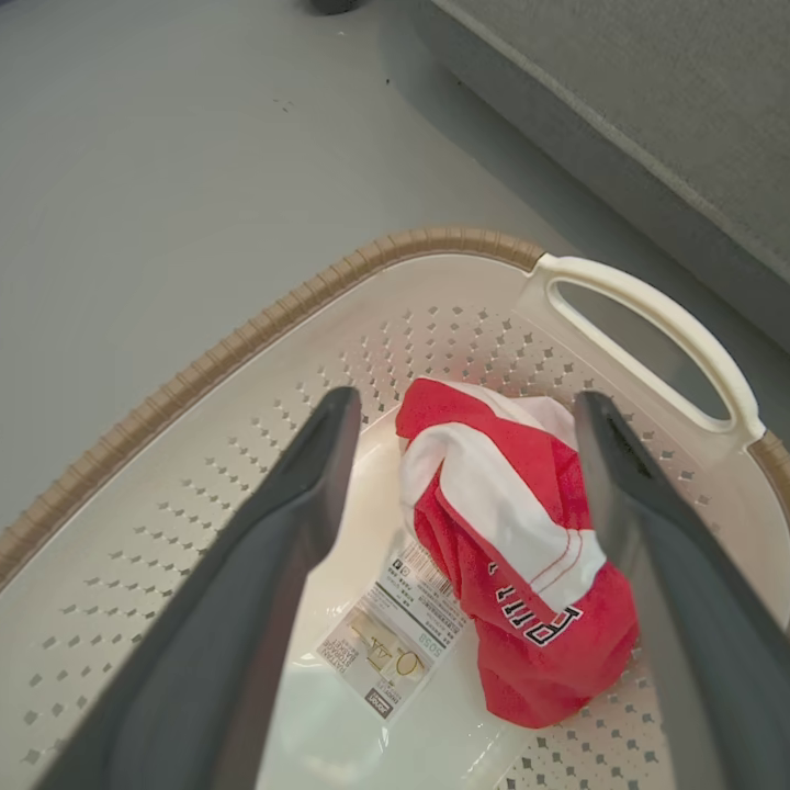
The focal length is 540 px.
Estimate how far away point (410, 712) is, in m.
0.292
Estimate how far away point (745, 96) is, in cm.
24.6
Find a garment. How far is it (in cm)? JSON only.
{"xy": [516, 537], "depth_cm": 22.9}
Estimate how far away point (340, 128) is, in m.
0.447
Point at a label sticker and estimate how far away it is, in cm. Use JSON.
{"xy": [393, 635], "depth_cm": 30.5}
